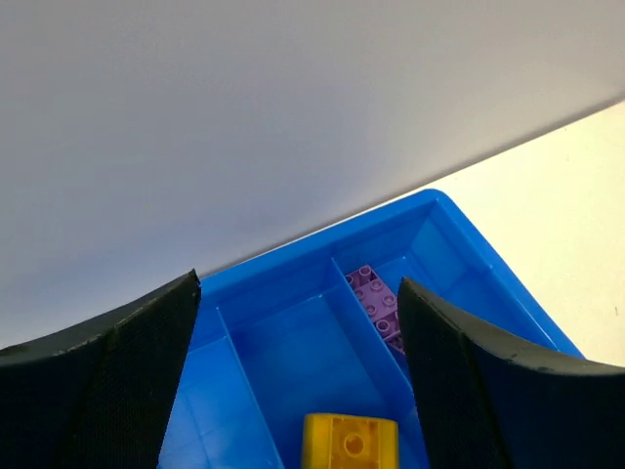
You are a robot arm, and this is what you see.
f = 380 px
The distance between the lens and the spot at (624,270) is 0.35 metres.
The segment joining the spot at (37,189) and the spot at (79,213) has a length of 0.03 metres.
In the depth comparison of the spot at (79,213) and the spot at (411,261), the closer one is the spot at (79,213).
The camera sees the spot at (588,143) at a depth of 0.43 metres.
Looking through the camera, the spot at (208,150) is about 0.22 metres away.
